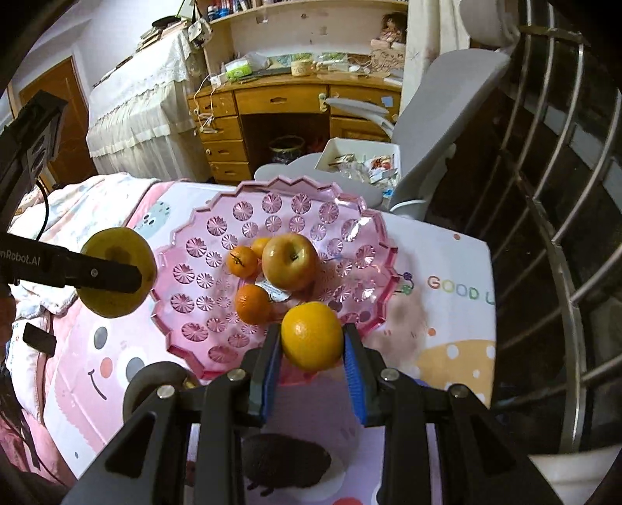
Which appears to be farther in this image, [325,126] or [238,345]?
[325,126]

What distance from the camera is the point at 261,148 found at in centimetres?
132.9

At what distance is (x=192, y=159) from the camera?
1306mm

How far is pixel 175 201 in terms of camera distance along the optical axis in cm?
42.9

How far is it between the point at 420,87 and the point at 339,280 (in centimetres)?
67.3

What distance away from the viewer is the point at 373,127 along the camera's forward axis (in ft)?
2.944

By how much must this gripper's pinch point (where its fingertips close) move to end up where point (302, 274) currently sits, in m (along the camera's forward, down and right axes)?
(0.125, -0.030, -0.011)

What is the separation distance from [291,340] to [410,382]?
0.175ft

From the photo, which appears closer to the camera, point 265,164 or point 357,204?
point 357,204

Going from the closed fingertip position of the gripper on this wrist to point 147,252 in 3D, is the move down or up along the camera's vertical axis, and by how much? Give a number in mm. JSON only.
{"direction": "up", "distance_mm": 48}

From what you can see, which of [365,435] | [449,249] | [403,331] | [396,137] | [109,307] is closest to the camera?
[109,307]

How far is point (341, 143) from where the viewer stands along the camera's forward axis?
745 millimetres

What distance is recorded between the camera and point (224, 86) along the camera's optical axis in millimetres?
918

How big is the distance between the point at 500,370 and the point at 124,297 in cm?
56.6

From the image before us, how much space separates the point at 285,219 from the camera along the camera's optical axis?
1.074 feet

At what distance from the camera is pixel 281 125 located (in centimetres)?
138.7

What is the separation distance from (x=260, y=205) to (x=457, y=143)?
1.770ft

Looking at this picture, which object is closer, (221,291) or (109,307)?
(109,307)

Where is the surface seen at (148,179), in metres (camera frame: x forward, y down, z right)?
(0.774, -0.369, -0.683)

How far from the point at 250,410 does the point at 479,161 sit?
779 mm

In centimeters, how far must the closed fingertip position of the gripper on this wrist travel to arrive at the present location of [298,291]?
16.0

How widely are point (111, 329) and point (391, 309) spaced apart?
414 mm

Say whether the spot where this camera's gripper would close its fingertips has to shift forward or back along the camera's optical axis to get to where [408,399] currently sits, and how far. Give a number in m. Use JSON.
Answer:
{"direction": "back", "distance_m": 0.067}

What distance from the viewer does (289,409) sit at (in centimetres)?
21.1

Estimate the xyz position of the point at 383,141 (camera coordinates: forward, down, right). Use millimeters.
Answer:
(936, -572, 323)

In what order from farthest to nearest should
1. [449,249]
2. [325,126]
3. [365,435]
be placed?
[325,126] > [449,249] > [365,435]

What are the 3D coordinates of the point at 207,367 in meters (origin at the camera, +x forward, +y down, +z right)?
(0.176, 0.085, -0.089)
